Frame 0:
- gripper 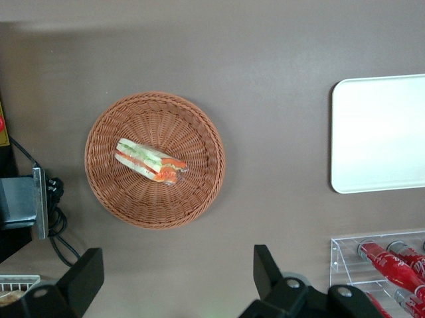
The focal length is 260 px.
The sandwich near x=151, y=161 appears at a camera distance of 47.7 centimeters.
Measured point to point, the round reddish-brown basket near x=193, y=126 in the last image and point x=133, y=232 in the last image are 29.6 centimeters apart.
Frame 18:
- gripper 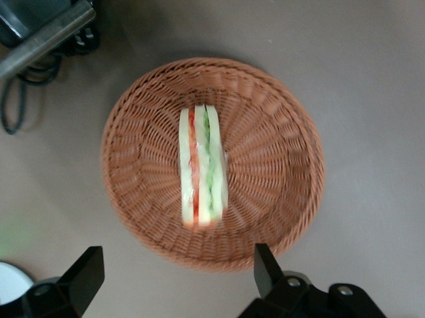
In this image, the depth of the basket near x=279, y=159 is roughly 35.2 centimeters.
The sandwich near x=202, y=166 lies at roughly 28.9 centimeters from the camera.
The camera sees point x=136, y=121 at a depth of 35.0 centimeters.
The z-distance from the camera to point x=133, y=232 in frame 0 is 62.5 centimeters.
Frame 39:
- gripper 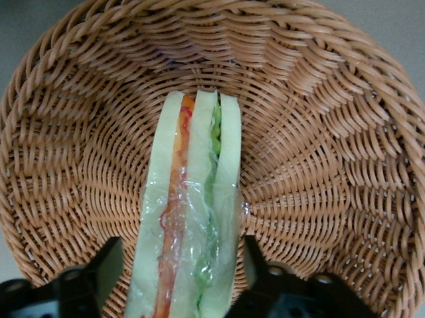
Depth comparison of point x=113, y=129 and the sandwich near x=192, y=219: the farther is point x=113, y=129.
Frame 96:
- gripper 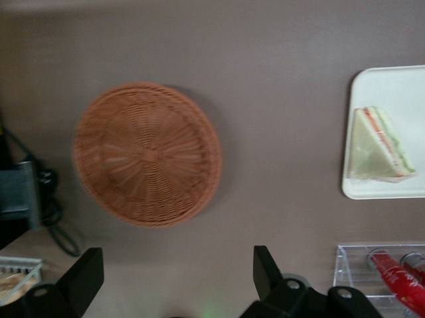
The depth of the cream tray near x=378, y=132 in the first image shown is 59.8 centimeters.
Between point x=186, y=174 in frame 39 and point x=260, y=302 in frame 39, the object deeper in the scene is point x=186, y=174 in frame 39.
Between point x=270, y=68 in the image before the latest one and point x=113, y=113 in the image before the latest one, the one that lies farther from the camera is point x=113, y=113 in the image before the latest one.
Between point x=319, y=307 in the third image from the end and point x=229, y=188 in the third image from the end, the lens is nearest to point x=319, y=307 in the third image from the end.
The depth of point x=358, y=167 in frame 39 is 17.0 centimeters.
